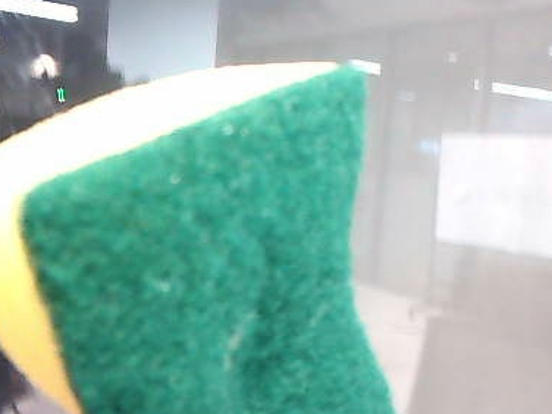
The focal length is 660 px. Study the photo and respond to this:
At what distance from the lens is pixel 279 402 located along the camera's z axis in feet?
0.34

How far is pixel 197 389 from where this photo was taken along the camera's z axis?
89mm

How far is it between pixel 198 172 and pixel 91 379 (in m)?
0.03

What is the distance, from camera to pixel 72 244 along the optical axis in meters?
0.08

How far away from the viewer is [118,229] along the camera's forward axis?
81 mm

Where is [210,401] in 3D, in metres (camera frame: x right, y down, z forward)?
(-0.009, 0.026, 0.091)

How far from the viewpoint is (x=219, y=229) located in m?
0.09

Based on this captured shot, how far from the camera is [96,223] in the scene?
0.261 feet

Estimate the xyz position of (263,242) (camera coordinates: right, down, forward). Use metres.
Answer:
(-0.002, 0.005, 0.094)

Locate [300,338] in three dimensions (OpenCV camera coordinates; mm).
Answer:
(4, 20, 101)

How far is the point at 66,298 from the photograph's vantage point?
0.259 ft

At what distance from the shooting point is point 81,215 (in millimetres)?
79

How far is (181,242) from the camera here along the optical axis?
86 mm
